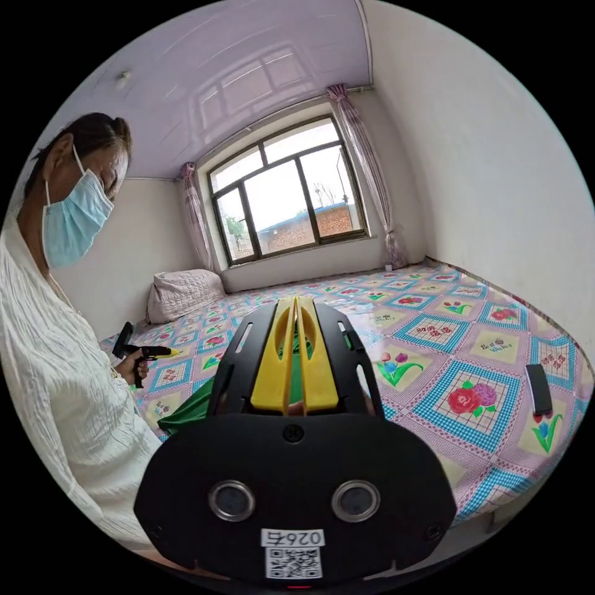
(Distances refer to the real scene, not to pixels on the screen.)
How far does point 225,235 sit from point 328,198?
1.640 m

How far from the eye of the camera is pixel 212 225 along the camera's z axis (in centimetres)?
236.6

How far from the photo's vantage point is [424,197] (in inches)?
51.90

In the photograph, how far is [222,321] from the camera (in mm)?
1393

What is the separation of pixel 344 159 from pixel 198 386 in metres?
2.534

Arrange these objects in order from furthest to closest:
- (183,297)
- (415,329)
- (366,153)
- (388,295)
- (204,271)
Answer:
1. (204,271)
2. (183,297)
3. (366,153)
4. (388,295)
5. (415,329)

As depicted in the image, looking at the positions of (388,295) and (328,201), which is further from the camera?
(328,201)

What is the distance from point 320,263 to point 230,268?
133.3 cm

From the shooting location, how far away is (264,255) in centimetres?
244.4

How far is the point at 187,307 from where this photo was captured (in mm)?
1955

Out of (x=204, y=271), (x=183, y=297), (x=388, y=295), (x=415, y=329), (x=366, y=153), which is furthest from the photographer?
(x=204, y=271)

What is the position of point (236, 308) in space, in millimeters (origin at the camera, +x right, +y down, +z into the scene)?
(-623, 70, 1669)

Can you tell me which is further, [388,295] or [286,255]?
[286,255]

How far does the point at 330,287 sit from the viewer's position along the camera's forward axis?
163.3 cm

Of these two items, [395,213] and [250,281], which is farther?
[250,281]

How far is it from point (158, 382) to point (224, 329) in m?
0.605

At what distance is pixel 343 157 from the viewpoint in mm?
1672

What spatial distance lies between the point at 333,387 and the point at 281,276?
7.433ft

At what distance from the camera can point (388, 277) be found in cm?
148.5

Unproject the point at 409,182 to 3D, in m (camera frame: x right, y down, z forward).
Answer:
(1.199, -1.285, 1.397)

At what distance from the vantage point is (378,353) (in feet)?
1.951

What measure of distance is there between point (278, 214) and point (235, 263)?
1.018 m

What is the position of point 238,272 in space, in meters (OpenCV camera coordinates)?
(-0.883, -0.426, 2.426)
